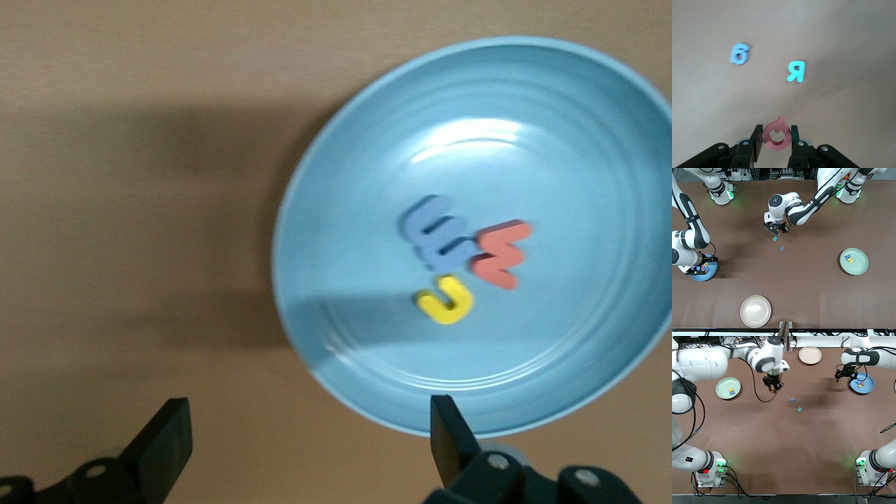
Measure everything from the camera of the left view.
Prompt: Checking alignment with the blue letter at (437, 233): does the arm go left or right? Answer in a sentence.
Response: To line up with the blue letter at (437, 233), the gripper must shift right.

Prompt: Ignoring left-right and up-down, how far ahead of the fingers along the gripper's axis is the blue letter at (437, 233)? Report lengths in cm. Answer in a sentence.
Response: Projected onto the approach axis, the distance from the fingertips to the blue letter at (437, 233) comes to 4.0 cm.

